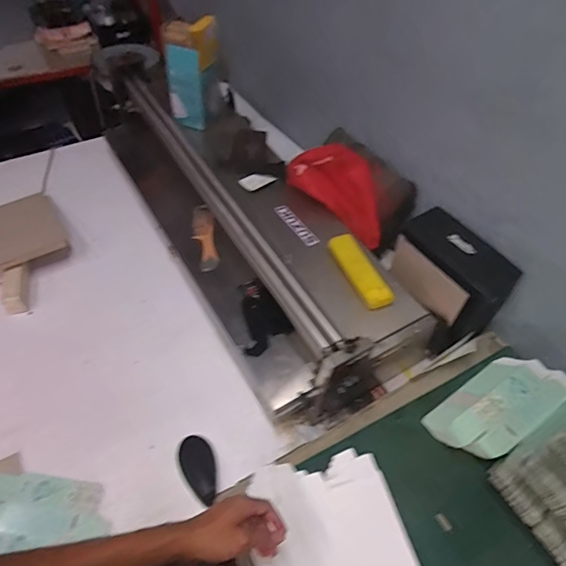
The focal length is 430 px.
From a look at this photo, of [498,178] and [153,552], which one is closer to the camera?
[153,552]

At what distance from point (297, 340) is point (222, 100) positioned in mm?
734

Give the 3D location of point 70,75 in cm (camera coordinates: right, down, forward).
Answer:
(-93.9, -91.6, 187.8)

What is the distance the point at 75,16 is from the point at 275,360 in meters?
1.807

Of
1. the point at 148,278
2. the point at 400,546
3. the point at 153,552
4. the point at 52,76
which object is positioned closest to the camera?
the point at 153,552

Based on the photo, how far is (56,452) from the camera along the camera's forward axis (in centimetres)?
83.8

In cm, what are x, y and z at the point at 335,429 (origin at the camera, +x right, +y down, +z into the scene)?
(9.8, 27.6, 80.2)

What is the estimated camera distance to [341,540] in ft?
2.208

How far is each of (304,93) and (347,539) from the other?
1.379 m

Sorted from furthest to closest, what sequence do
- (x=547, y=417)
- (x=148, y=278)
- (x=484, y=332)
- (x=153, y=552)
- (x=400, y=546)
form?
(x=148, y=278) > (x=484, y=332) > (x=547, y=417) > (x=400, y=546) > (x=153, y=552)

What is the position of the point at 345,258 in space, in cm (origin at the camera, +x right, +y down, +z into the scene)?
(12.8, -5.1, 87.3)

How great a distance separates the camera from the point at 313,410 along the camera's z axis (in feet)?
2.721

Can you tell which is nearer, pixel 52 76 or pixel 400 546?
pixel 400 546

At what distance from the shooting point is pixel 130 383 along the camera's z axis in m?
0.929

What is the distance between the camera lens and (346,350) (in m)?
0.694

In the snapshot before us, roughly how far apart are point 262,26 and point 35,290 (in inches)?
38.16

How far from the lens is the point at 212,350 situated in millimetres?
966

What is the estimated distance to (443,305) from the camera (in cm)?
111.6

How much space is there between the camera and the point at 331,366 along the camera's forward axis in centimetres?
69.7

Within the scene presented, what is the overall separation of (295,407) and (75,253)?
27.76 inches

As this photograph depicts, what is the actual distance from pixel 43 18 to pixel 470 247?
79.26 inches

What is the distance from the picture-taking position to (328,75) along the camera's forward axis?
4.864ft

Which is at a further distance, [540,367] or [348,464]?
[540,367]
